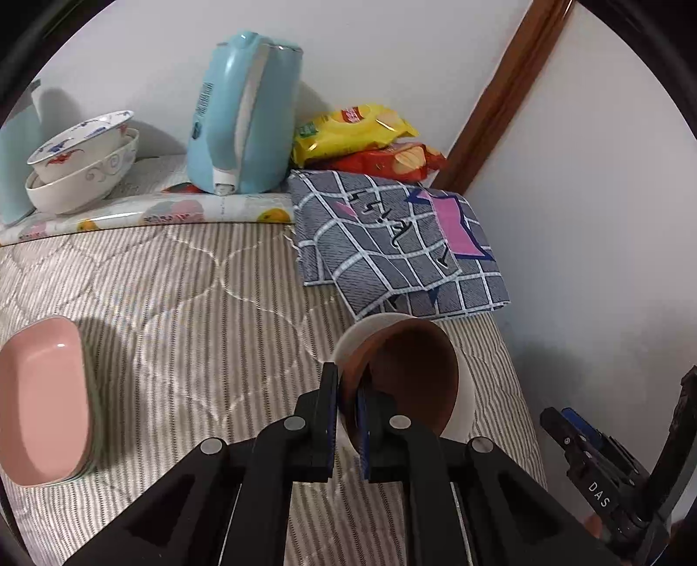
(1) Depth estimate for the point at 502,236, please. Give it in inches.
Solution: 17.3 in
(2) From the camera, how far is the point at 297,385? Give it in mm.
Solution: 211 mm
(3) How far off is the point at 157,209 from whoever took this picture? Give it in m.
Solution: 0.231 m
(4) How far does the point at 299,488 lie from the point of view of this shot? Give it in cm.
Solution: 16.4 cm
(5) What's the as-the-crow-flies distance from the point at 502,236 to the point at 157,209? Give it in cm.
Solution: 55.3 cm
